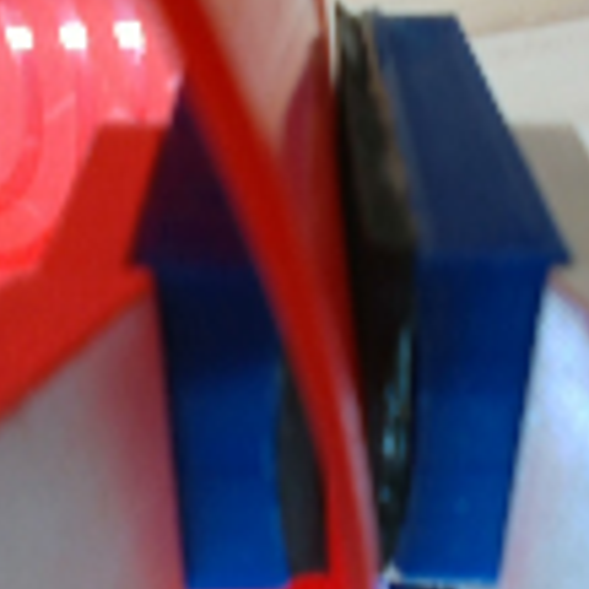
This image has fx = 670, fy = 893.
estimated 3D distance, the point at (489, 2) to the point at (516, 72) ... 3 centimeters
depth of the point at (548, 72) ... 28 centimeters
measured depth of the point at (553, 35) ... 27 centimeters
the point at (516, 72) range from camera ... 28 centimeters
